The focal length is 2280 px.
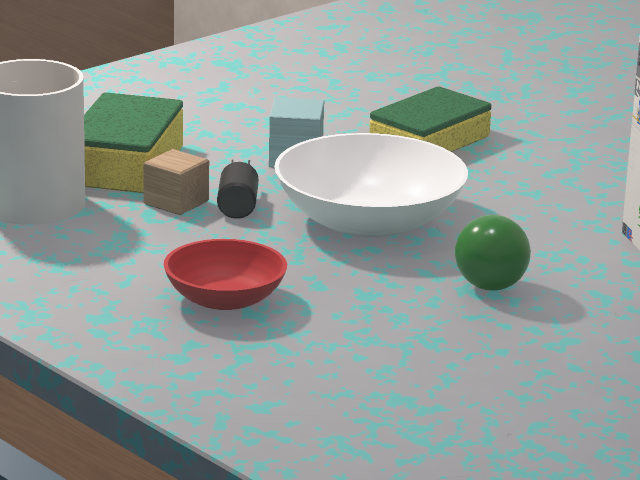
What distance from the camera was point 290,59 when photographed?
2.027m

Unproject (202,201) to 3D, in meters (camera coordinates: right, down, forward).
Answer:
(-0.089, -0.029, 1.721)

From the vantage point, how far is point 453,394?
4.775 ft

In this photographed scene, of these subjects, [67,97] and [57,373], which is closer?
[57,373]

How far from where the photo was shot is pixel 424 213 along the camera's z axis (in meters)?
1.645

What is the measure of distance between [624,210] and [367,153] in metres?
0.205

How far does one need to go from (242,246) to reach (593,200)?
0.308 metres

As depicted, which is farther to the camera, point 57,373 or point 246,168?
point 246,168

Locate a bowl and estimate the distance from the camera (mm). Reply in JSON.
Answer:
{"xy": [370, 182], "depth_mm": 1746}

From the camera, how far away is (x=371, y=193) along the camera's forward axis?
1.740 m

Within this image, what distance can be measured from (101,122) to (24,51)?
8.992 ft

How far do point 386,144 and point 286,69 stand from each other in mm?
274

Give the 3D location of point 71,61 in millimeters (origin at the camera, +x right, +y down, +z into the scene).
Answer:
(-482, -346, 4414)

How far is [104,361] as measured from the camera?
1483 millimetres

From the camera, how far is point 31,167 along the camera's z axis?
1.662 m

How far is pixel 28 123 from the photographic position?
1647 millimetres

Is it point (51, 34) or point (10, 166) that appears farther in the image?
point (51, 34)

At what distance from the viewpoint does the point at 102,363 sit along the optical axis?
148.1 cm

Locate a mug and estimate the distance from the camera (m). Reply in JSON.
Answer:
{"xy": [41, 141], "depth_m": 1.655}
